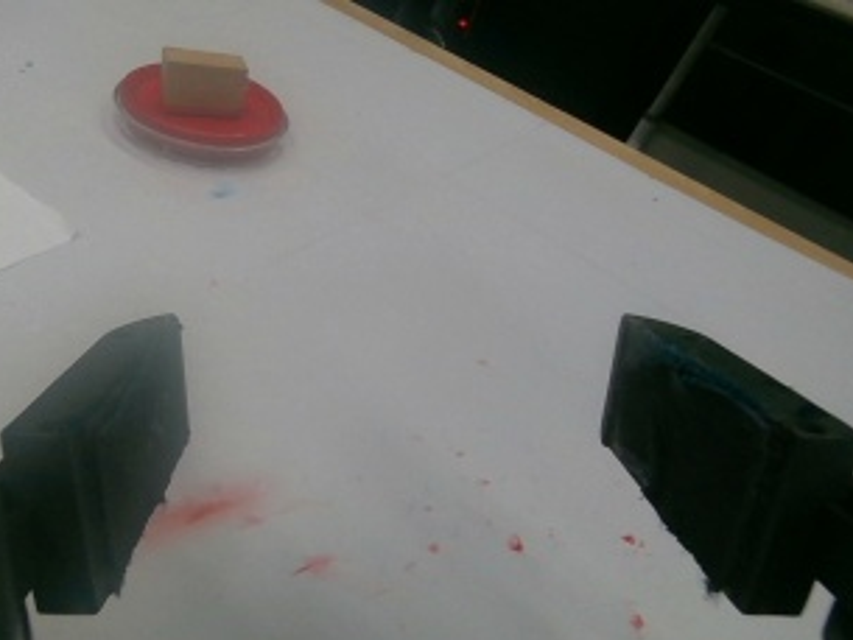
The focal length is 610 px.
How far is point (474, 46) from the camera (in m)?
1.847
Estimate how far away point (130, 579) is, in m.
0.139
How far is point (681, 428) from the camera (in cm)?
8.1
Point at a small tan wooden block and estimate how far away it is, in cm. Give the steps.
Pixel: (202, 85)
Edges: (164, 79), (247, 85)
Size in the image = √((247 - 164)² + (85 - 79)²) = 83 px
True size ≈ 3.6 cm
Depth = focal length · true size / size in the image = 610 · 3.6 / 83 = 26.5 cm
